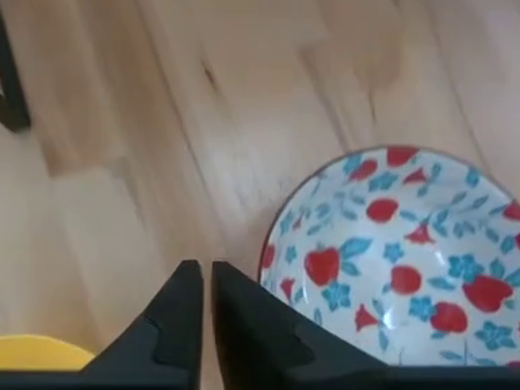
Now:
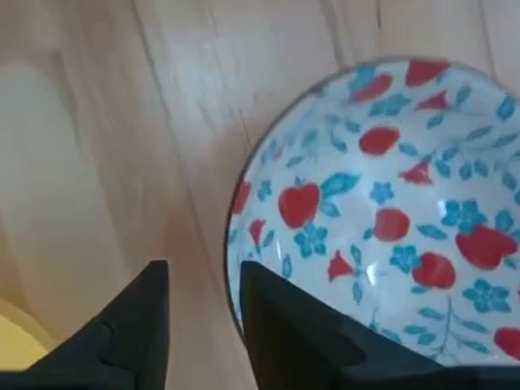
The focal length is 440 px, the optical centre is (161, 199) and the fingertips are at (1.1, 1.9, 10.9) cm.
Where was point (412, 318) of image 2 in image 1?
[435, 361]
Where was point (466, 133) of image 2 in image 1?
[449, 199]
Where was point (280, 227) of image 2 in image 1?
[308, 284]
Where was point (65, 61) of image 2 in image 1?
[130, 164]
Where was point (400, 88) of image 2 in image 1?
[385, 168]
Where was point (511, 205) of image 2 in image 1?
[499, 255]
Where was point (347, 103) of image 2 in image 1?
[346, 182]
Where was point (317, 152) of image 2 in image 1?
[332, 221]
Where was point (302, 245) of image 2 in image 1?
[329, 300]
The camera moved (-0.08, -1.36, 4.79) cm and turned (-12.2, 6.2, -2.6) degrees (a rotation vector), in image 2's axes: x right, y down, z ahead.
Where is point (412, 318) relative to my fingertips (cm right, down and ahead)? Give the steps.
In image 1: (435, 361)
Lens distortion: small
Without the rotation = (435, 361) rotated by (12.2, -6.2, 2.6) degrees = (356, 265)
Disparity in x = 356 − 412 = -56 px
Pixels from centre = 356 − 161 = 195 px
Depth = (focal length × move right − pixels from centre × move ahead) / disparity = (440 × (-0.08) − 195 × 4.79) / (-56) = (-35.2 − 934.05) / (-56) = -969.25 / (-56) = 17.3 cm
Right of the camera ≈ 10.0 cm
Down from the camera ≈ 4.8 cm
Offset = (right, down, depth) − fingertips = (10.0, 4.8, 17.3) − (1.1, 1.9, 10.9) = (8.9, 2.9, 6.4) cm
Between the fingers? no
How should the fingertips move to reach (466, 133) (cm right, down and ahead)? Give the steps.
In image 1: (449, 199)
Lens distortion: small
Without the rotation = (449, 199) rotated by (12.2, -6.2, 2.6) degrees = (392, 118)
Disparity in x = 392 − 466 = -74 px
Pixels from centre = 392 − 161 = 231 px
Depth = (focal length × move right − pixels from centre × move ahead) / disparity = (440 × (-0.08) − 231 × 4.79) / (-74) = (-35.2 − 1106.49) / (-74) = -1141.69 / (-74) = 15.4 cm
Right of the camera ≈ 10.8 cm
Down from the camera ≈ -2.4 cm
Offset = (right, down, depth) − fingertips = (10.8, -2.4, 15.4) − (1.1, 1.9, 10.9) = (9.7, -4.3, 4.5) cm
Between the fingers? no
